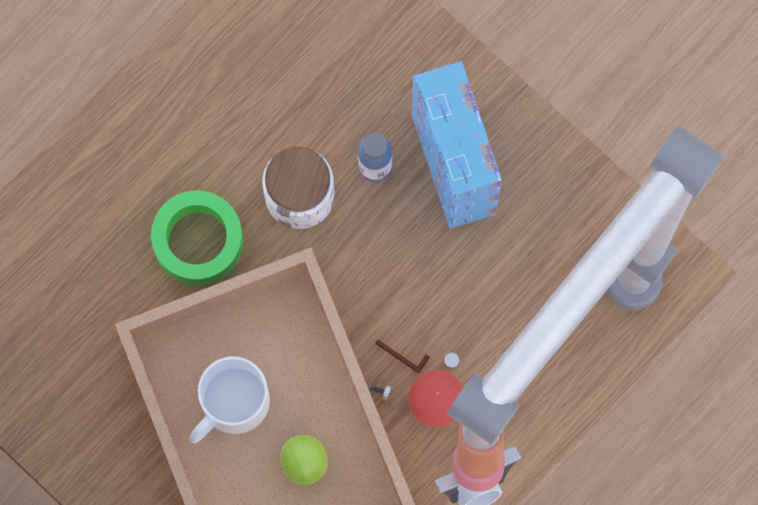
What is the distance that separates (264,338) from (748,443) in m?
1.188

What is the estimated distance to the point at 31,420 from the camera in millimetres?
3938

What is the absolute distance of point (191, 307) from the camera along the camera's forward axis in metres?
3.897

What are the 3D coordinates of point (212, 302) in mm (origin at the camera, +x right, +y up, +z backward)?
(-207, -62, -3920)

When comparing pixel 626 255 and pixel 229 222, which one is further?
pixel 229 222

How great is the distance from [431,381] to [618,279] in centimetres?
26.9

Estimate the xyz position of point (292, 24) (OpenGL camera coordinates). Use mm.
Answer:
(-111, 292, -4034)

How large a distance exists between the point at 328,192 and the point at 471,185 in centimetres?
21.0

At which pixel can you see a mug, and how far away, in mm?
(231, 398), 3935 mm

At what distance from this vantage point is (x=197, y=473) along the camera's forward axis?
3.922 metres

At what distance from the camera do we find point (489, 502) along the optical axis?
3.664 metres

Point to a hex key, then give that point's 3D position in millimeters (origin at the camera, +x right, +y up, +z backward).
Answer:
(403, 359), at (31, -134, -3945)

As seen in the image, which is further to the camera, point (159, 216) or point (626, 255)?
point (159, 216)

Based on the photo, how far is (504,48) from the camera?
5.005 m

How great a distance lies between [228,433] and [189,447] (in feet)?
0.168

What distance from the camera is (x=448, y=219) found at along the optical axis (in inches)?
155.44

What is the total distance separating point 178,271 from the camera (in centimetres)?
392.4

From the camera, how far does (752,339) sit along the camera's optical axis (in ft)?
16.127
